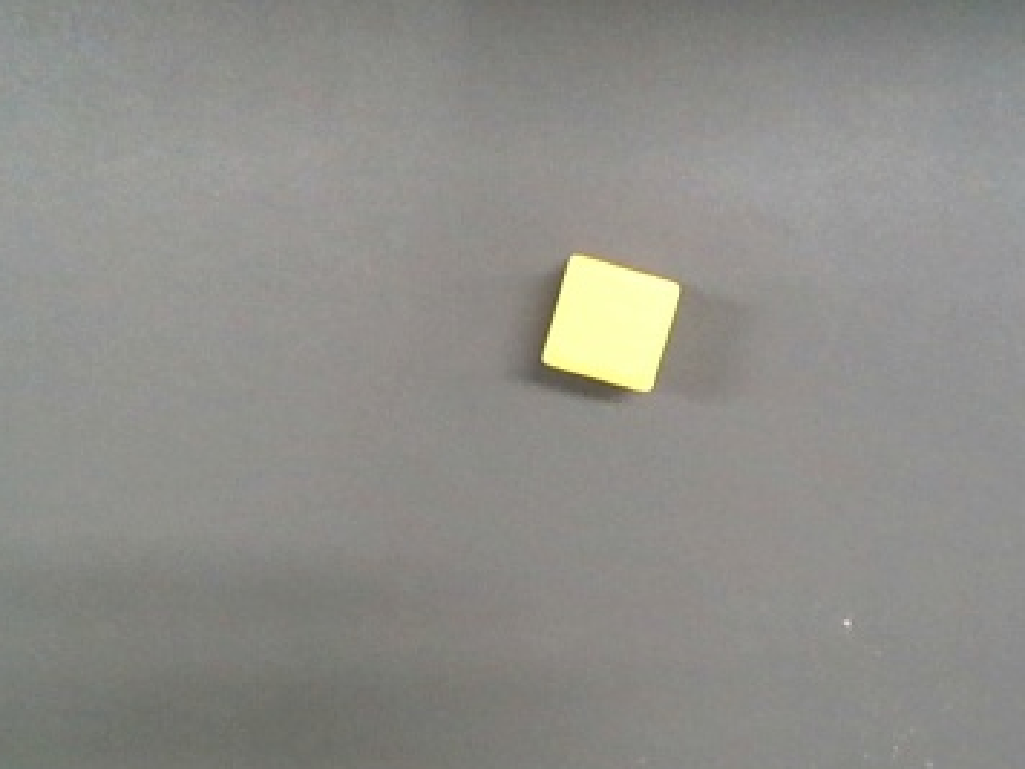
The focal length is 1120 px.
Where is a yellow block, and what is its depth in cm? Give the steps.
Pixel: (614, 315)
Endpoints: (595, 380), (626, 269)
Apparent span = sqrt((626 - 595)^2 + (380 - 269)^2) = 115 px
Actual span: about 5.0 cm
Depth = focal length * actual span / apparent span = 1120 * 5.0 / 115 = 48.7 cm
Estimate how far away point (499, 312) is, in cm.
53.9
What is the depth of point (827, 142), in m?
0.521
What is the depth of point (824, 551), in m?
0.550
